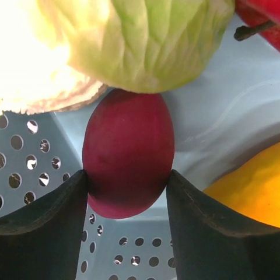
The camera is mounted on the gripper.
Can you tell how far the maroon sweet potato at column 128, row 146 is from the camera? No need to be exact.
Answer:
From where the picture was taken, the maroon sweet potato at column 128, row 146 is about 11cm away.
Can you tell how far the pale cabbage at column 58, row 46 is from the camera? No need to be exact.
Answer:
From where the picture was taken, the pale cabbage at column 58, row 46 is about 5cm away.
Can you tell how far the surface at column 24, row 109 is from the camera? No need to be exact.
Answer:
From where the picture was taken, the surface at column 24, row 109 is about 7cm away.
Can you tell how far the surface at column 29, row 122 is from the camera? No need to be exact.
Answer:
From where the picture was taken, the surface at column 29, row 122 is about 15cm away.
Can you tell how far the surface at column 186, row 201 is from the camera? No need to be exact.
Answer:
From where the picture was taken, the surface at column 186, row 201 is about 10cm away.
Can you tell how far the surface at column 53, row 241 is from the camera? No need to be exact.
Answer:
From where the picture was taken, the surface at column 53, row 241 is about 8cm away.
